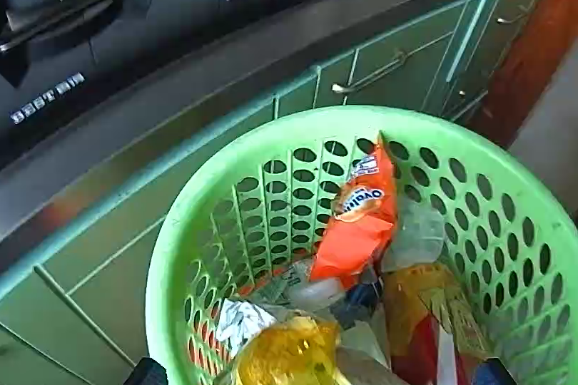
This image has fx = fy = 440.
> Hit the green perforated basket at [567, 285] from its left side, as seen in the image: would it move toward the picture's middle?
no
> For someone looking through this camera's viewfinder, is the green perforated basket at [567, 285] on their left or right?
right
